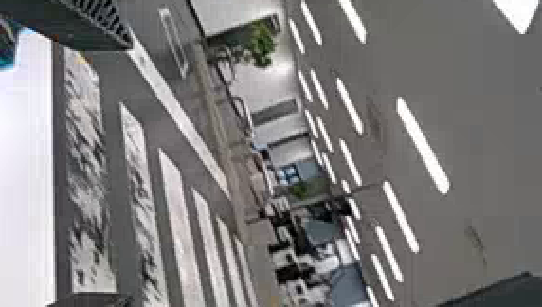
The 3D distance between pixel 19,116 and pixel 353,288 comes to 7.33 m.
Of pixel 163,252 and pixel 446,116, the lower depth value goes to pixel 163,252.
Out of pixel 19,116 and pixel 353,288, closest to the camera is pixel 19,116.
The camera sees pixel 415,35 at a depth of 3.81 m.
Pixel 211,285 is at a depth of 4.00 m.
